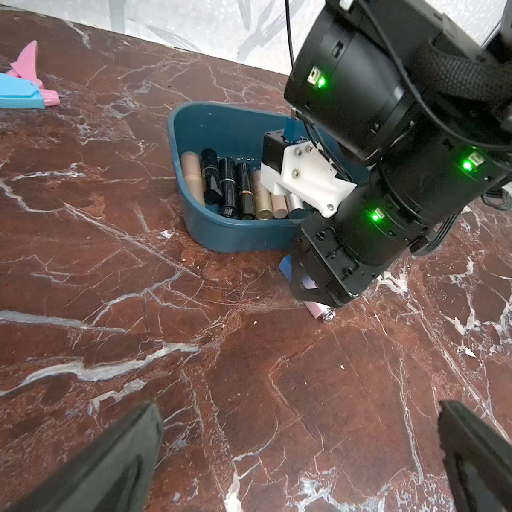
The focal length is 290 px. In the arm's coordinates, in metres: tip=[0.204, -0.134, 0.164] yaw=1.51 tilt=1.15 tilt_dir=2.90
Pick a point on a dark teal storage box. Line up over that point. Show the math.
Dark teal storage box: pixel (228, 129)
Where the gripper would land: (215, 455)
Error right in the image ≈ -0.043 m (measured in the arm's xy plane; from this camera angle, the point appears right of the landing spot)
Error up in the image ≈ 0.309 m
Image right, in the arm's axes = (cos(yaw), sin(yaw)) = (cos(1.51), sin(1.51)) = (0.061, 0.998)
Image up, in the arm's axes = (-sin(yaw), cos(yaw)) = (-0.998, 0.061)
Move = error right * image right + error up * image up = -0.043 * (0.061, 0.998) + 0.309 * (-0.998, 0.061) = (-0.311, -0.024) m
New position = tip + move = (0.204, -0.134) + (-0.311, -0.024) = (-0.107, -0.158) m
Distance to move = sqrt((-0.311)^2 + (-0.024)^2) = 0.312 m
Lined up to begin with (within 0.02 m)? 0.312 >= 0.02, so no
